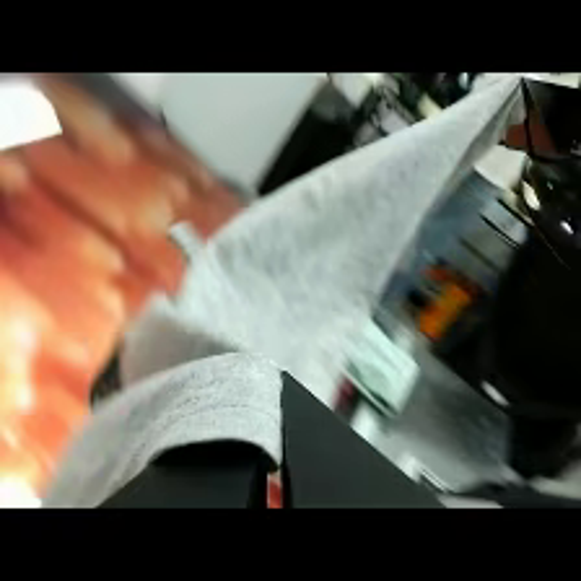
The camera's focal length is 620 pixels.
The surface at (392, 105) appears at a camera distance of 2.4 m.
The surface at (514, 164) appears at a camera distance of 2.2 m.
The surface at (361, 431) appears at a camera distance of 1.0 m.
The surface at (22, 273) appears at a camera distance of 0.8 m.
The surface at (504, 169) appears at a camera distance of 2.2 m.
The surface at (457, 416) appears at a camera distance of 1.2 m.
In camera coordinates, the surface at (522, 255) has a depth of 1.6 m.
